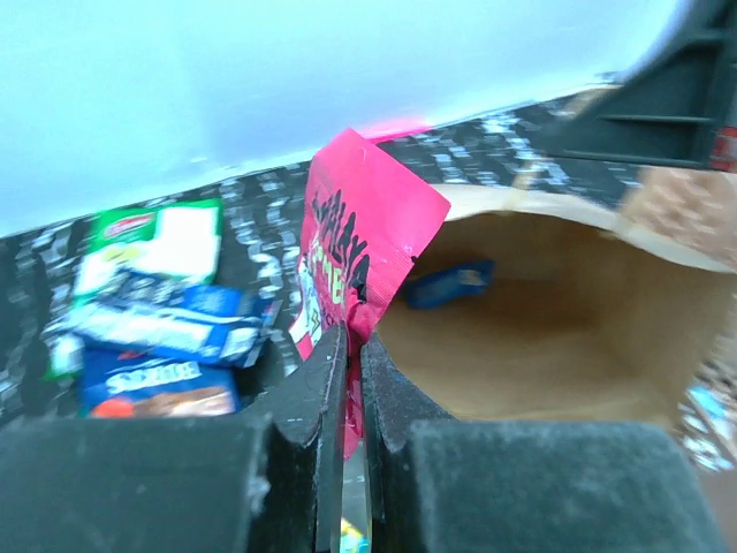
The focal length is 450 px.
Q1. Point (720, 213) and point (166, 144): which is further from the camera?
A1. Point (166, 144).

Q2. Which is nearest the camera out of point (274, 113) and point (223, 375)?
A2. Point (223, 375).

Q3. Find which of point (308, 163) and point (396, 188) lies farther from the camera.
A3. Point (308, 163).

